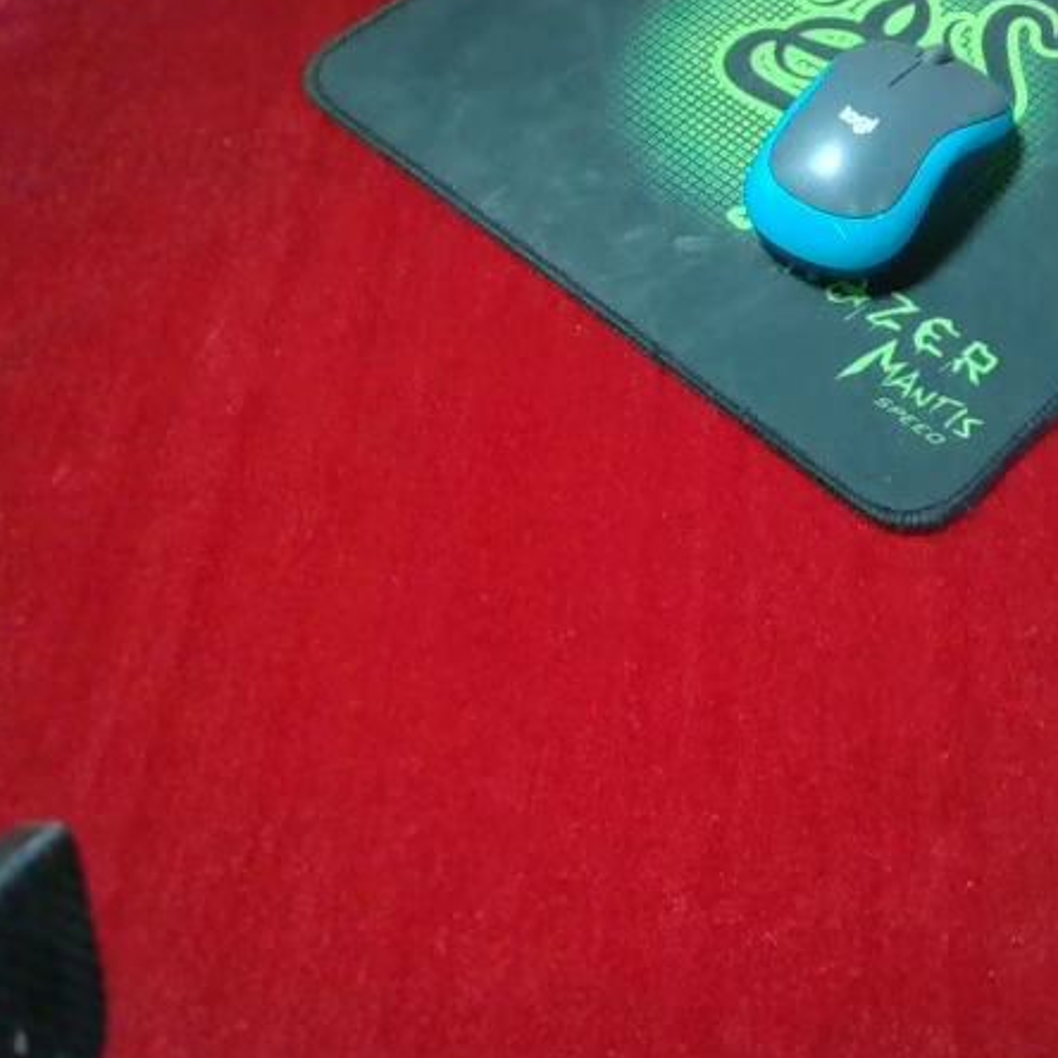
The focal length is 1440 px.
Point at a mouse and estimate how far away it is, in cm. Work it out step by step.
Location: (849, 172)
Opposite edges: (775, 253), (957, 58)
Size in pixels = sqrt((957 - 775)**2 + (253 - 58)**2) = 267 px
Real size ~ 8.3 cm
Distance from the camera = focal length * real size / size in pixels = 1440 * 8.3 / 267 = 44.8 cm
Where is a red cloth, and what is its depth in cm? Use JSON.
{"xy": [511, 756], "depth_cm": 36.9}
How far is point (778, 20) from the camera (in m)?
0.499
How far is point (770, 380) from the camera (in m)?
0.423
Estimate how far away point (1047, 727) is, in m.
0.367
